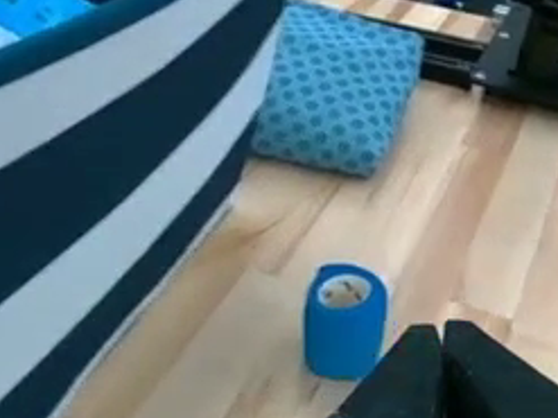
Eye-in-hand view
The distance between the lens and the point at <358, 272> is 0.42 m.
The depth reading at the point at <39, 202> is 0.25 m.
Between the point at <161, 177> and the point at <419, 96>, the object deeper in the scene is the point at <419, 96>.
